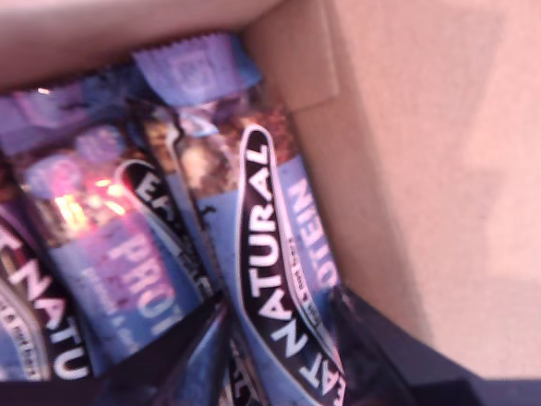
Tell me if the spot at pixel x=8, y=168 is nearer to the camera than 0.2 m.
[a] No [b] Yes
b

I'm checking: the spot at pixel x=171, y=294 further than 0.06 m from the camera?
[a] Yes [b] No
a

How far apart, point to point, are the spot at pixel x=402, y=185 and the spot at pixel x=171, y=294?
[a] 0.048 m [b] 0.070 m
b

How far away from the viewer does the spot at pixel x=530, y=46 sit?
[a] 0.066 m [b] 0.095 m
b

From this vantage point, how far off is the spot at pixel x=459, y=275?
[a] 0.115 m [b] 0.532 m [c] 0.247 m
a

